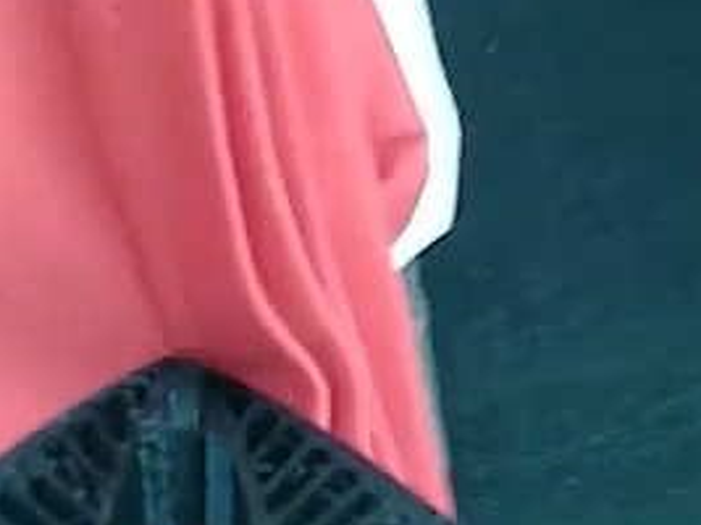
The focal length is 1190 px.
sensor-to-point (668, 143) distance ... 237 millimeters
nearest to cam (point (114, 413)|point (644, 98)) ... point (114, 413)
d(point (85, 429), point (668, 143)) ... 152 millimeters
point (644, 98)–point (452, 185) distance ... 42 millimeters
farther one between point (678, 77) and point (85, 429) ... point (678, 77)
